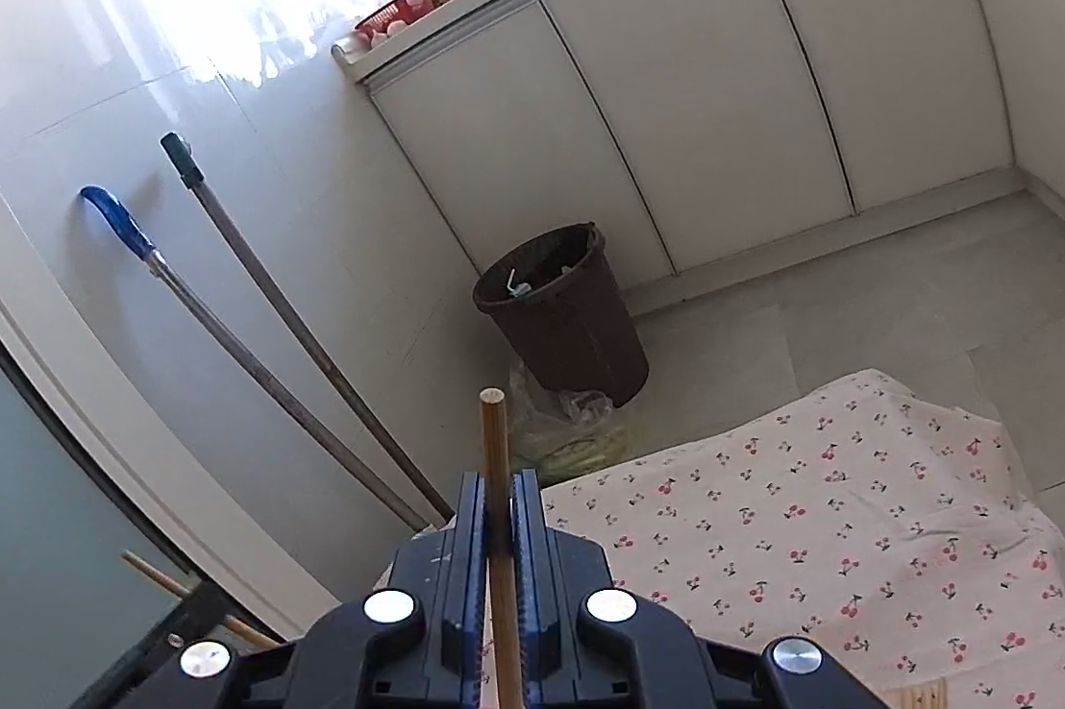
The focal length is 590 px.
Does a 30cm opening suffice to grasp the dark bin located at (572,332) across its width? Answer yes or no.
Yes
What's the depth of the cherry-print cloth located at (866,519) in this frame?
Around 37.7cm.
Can you measure the dark bin located at (572,332) to the cherry-print cloth located at (866,519)?
It comes to 67.5cm.
what depth is the dark bin located at (572,332) at
Estimated at 101.5cm.
